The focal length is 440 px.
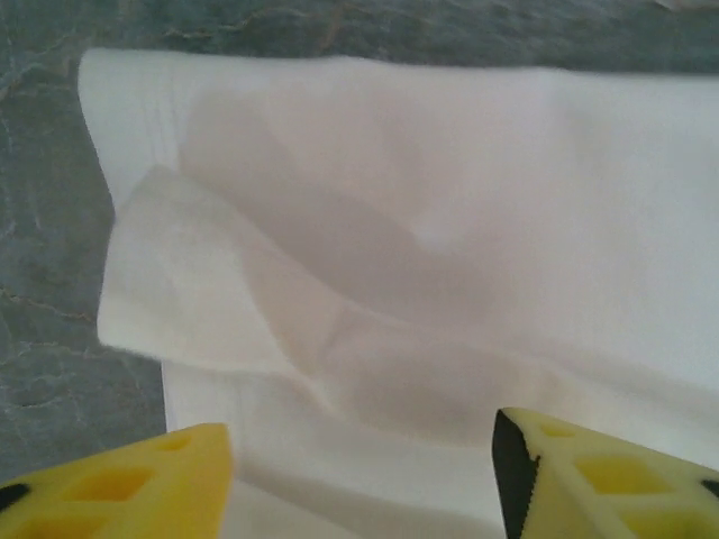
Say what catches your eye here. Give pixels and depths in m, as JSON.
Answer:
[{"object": "white t-shirt", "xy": [449, 225], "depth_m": 0.113}]

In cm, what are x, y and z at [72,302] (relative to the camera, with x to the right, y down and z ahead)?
(-8.2, 0.9, 12.8)

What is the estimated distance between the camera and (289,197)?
0.116 m

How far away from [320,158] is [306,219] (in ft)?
0.053

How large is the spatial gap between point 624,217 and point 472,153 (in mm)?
40

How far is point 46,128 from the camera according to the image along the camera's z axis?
0.121 meters

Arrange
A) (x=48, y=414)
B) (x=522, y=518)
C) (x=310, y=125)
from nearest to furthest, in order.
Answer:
1. (x=522, y=518)
2. (x=310, y=125)
3. (x=48, y=414)

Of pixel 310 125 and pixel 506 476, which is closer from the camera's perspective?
pixel 506 476

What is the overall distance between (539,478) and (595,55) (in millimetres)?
94

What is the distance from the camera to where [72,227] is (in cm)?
12.5

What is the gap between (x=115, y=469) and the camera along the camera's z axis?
0.233ft

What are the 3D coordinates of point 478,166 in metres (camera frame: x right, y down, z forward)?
(0.031, -0.026, 0.110)

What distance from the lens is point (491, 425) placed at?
120 mm

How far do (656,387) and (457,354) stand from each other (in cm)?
5.2

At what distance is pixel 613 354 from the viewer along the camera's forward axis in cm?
11.3

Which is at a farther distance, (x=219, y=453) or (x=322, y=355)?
(x=322, y=355)

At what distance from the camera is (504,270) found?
0.113 m

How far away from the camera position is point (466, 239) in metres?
0.113
